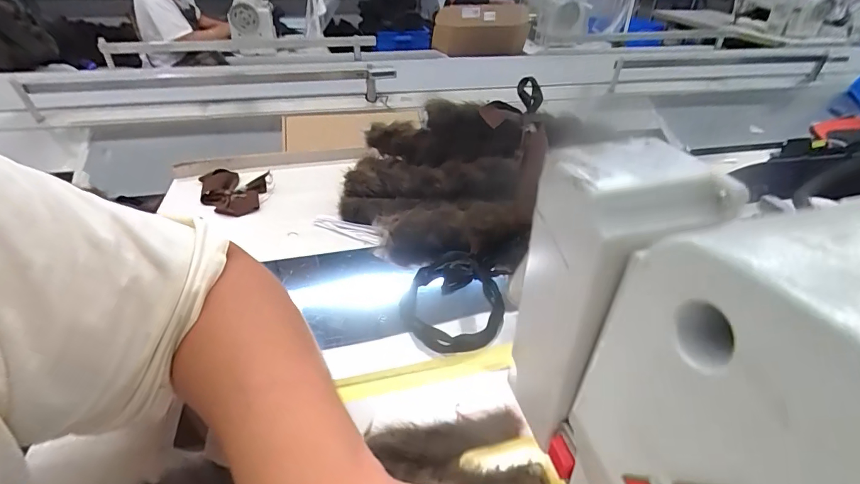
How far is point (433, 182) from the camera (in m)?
0.496
